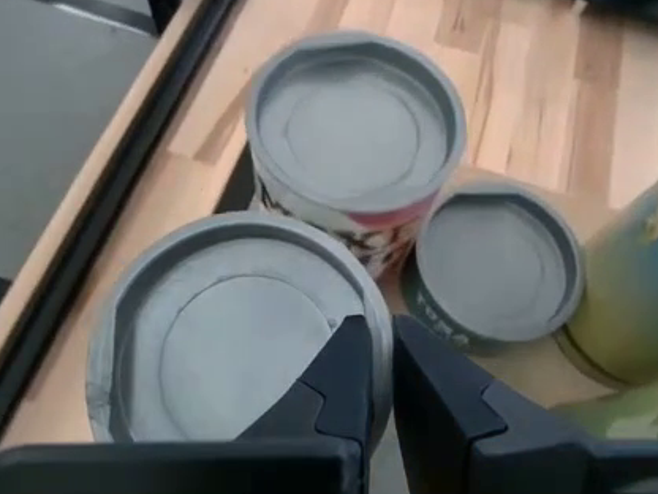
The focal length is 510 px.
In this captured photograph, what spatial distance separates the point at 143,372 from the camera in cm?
10.9

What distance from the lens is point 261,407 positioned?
10.7 cm

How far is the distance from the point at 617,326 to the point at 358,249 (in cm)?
10.1

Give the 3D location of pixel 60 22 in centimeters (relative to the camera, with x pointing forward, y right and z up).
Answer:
(142.0, -74.4, 62.1)

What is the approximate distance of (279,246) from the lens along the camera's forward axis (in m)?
0.12

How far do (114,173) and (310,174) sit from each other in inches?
10.89

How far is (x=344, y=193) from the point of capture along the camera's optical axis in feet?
0.46

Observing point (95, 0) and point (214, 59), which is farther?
point (95, 0)

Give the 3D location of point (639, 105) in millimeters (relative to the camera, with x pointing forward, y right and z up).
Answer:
(435, 267, 121)

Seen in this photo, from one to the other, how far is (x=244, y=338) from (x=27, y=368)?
0.897 feet

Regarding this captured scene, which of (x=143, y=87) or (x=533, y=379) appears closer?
(x=533, y=379)

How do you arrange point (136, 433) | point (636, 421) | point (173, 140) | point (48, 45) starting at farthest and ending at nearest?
point (48, 45), point (173, 140), point (636, 421), point (136, 433)

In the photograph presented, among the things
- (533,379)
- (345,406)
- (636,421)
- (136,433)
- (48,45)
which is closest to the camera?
(345,406)

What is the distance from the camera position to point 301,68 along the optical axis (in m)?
0.15

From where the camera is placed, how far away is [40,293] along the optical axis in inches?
13.08

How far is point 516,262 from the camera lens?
0.19 m

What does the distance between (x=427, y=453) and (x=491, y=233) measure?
0.448ft

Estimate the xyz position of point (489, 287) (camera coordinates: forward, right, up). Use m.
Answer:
(0.187, 0.059, -0.015)

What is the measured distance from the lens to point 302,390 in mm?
72

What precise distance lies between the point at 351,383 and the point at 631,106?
1.518 ft

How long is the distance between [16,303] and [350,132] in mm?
286

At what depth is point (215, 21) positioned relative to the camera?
44.0cm

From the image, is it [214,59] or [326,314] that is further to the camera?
[214,59]
